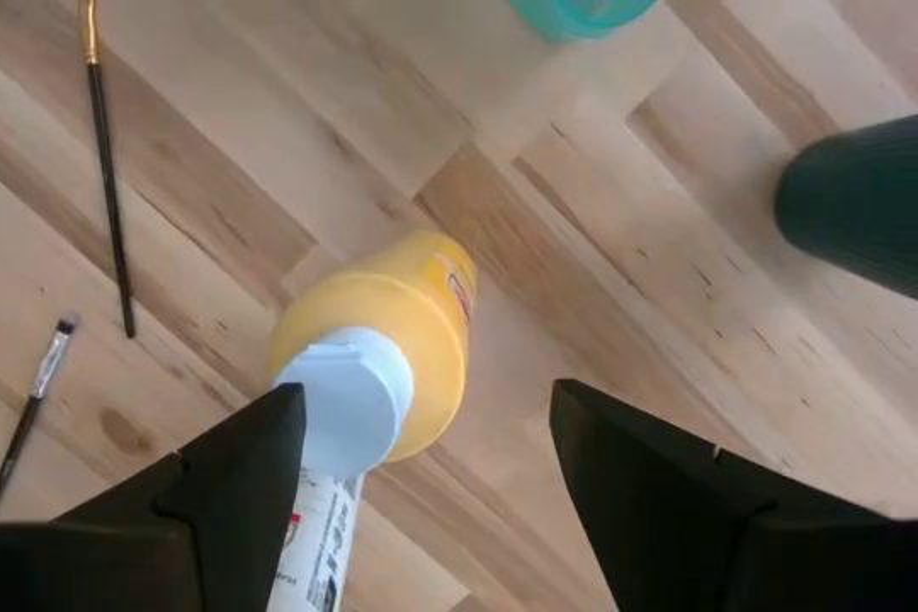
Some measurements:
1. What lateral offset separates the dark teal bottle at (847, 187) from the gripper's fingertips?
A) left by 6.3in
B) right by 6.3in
B
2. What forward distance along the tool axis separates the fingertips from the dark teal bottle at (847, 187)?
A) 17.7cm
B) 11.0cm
B
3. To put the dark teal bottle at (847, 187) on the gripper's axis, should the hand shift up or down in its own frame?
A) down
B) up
B
